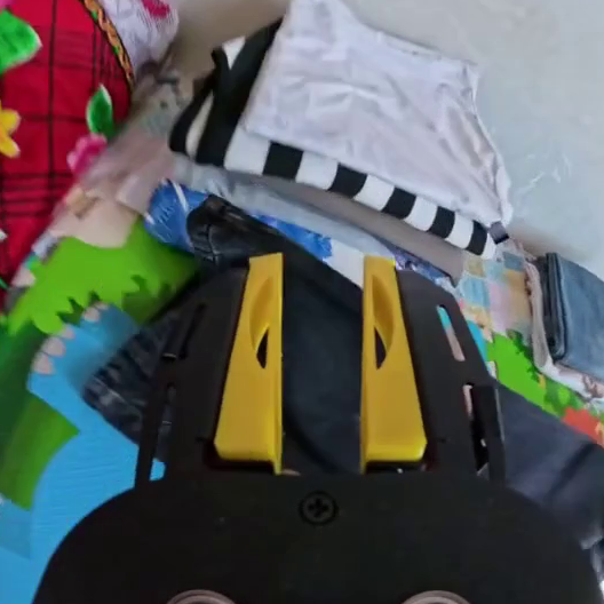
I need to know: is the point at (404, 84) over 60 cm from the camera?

Nope

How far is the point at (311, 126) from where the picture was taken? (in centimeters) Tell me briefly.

30.8 cm from the camera.

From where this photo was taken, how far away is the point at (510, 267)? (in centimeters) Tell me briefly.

The camera is 79.6 cm from the point at (510, 267).

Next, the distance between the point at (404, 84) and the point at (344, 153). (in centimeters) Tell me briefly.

Roughly 24.2 cm.

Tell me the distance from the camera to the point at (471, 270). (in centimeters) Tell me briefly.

It's roughly 71.3 cm from the lens.

